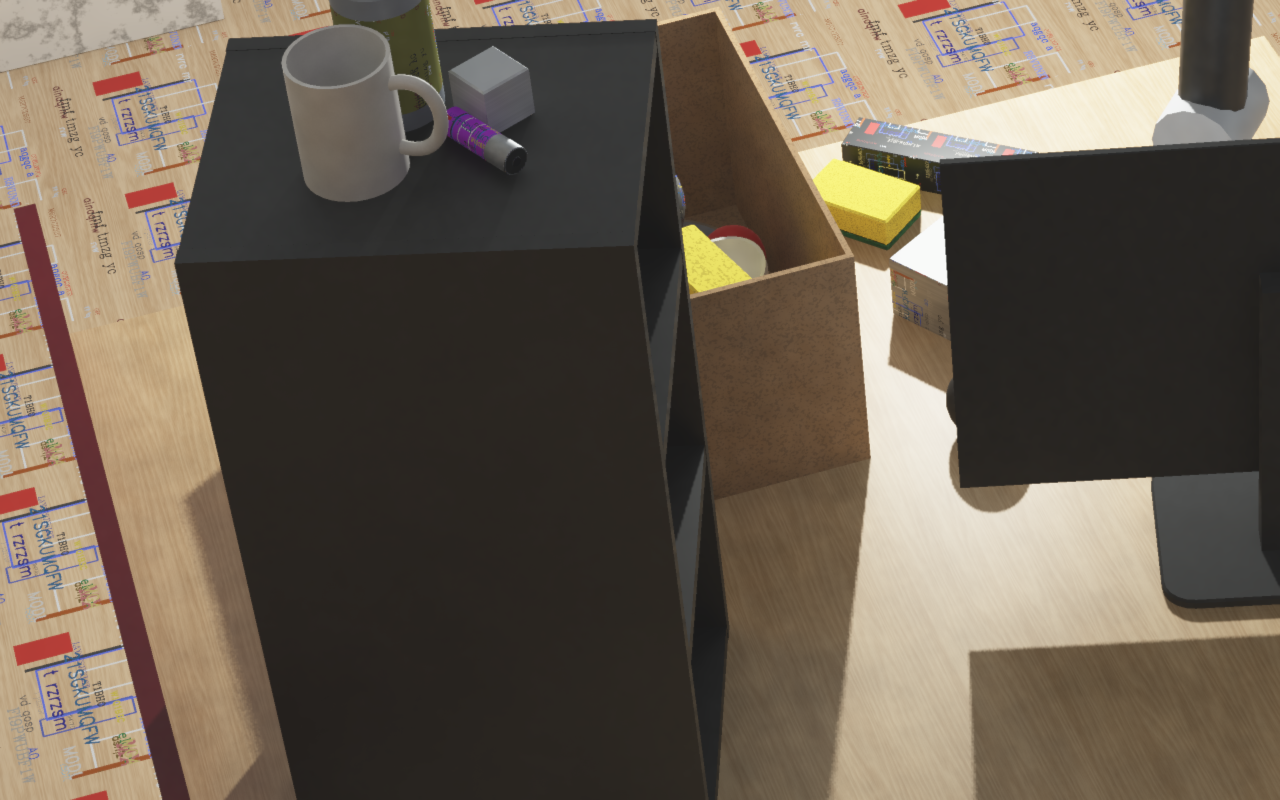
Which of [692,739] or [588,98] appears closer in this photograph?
[588,98]

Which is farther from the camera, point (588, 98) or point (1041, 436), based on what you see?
point (1041, 436)

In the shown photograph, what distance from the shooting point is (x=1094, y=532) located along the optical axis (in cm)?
321.7

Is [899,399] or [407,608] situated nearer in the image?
[407,608]

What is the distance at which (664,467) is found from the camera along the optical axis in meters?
2.73

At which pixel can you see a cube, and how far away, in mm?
[493, 89], 2674 mm

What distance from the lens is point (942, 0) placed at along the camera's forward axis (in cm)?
501.9

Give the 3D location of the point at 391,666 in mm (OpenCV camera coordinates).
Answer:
(-182, 195, 2865)

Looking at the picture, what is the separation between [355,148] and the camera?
2629 mm

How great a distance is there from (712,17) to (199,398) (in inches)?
22.23

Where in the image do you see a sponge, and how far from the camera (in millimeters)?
(868, 203), 3522 millimeters

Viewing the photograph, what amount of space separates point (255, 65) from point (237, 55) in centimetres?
2.0

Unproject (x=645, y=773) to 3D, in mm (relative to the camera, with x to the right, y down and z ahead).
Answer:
(4, 279, 2922)

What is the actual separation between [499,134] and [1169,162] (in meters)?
0.57

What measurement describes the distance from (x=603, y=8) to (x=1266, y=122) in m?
1.62

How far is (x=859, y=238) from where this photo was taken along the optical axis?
3.53 meters

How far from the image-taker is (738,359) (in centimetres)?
320.4

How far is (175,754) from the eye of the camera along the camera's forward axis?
2928mm

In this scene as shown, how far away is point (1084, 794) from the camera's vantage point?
2998mm
